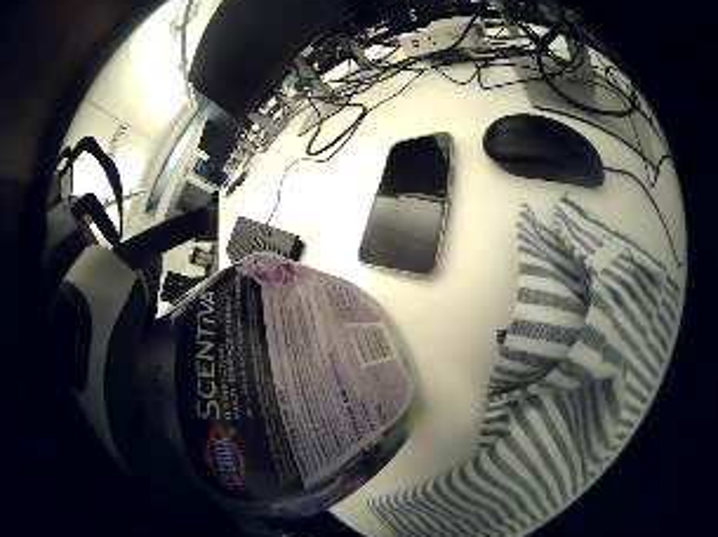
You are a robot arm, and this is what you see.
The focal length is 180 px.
Depth estimate for the spot at pixel <422, 236>, please.

11.1 cm

How far is the spot at pixel <479, 137> from me, looking through this camera?

10.5 cm

camera to the spot at pixel <363, 257> distance pls

13.5 cm

Along the camera's depth axis, how much farther is the spot at pixel <410, 267> than the spot at pixel <446, 352>?

2.0 cm

Report the depth value at the spot at pixel <391, 170>.

14.1 cm

If I drew a straight line from the spot at pixel <391, 170> to the spot at pixel <464, 274>, how long would it be?

10.6 cm

How far off is the spot at pixel <479, 137> from the spot at pixel <410, 267>?

12.7 cm

